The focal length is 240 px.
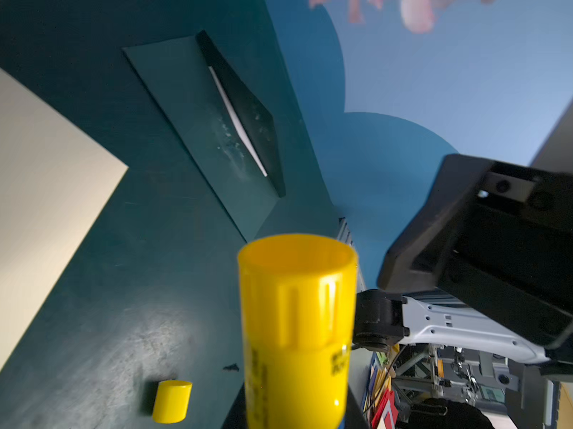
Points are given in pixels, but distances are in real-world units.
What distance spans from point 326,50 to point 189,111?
0.335 m

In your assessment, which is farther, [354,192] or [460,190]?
[354,192]

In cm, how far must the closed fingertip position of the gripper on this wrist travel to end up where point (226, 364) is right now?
20.4

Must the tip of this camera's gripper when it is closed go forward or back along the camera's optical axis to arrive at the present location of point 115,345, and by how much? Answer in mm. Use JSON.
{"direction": "forward", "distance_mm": 85}

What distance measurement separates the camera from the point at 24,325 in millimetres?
142

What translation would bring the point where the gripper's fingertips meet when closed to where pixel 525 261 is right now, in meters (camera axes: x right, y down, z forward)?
(0.122, -0.034, 0.028)

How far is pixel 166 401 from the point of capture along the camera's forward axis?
18.3cm

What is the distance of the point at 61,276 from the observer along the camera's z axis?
0.161 meters

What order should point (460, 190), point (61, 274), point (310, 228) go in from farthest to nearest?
point (310, 228)
point (61, 274)
point (460, 190)

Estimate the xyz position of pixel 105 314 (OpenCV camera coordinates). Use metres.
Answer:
(-0.133, 0.069, 0.176)

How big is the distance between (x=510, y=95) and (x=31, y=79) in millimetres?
616

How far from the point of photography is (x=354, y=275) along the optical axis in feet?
0.219

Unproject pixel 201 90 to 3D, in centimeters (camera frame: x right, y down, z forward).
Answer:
(-9.9, -13.5, 29.6)

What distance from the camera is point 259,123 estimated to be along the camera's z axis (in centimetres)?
33.1

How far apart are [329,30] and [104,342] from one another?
21.31 inches

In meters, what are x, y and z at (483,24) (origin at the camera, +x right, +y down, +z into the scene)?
(0.311, -0.280, 0.390)

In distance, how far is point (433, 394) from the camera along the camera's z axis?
138.4 cm

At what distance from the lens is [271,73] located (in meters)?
0.449

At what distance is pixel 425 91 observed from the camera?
0.460m

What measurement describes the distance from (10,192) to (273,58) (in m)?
0.428

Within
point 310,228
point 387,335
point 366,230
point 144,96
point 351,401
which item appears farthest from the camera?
point 366,230

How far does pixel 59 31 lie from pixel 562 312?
0.346 metres

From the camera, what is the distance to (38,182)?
0.527 feet

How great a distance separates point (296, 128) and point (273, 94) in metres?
0.080

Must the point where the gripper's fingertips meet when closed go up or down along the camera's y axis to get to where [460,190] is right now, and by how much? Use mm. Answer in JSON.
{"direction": "up", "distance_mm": 68}

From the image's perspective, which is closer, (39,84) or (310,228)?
(39,84)

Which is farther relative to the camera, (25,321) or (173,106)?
(173,106)
